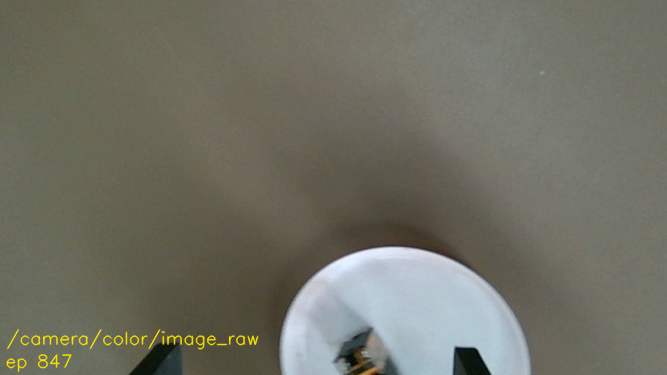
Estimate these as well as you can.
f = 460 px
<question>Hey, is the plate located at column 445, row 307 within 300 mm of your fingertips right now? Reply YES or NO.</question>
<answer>YES</answer>
